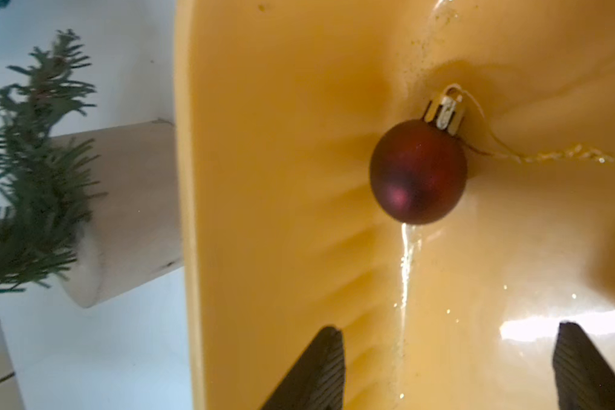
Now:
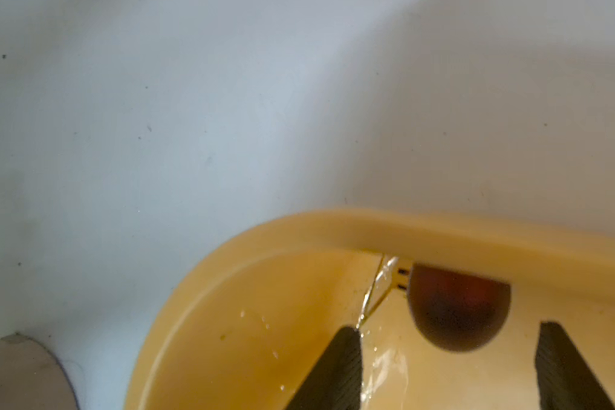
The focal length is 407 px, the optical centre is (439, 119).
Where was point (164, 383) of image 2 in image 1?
[206, 29]
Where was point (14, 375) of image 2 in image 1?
[157, 141]
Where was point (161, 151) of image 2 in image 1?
out of view
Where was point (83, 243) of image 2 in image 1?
hidden
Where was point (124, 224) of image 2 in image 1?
hidden
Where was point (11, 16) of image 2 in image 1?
out of view
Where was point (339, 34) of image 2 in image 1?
out of view
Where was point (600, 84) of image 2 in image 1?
out of view
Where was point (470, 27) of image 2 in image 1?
out of view
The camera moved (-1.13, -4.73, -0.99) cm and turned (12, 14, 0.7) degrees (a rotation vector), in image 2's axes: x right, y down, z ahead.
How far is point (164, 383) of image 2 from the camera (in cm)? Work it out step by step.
Match in image 1: (206, 29)
Lens distortion: small, but non-square pixels can throw off triangulation
Depth by eye: about 7.8 cm
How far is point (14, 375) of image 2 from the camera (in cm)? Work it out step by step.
Match in image 1: (157, 141)
Lens distortion: small, but non-square pixels can throw off triangulation
Depth by eye: about 16.5 cm
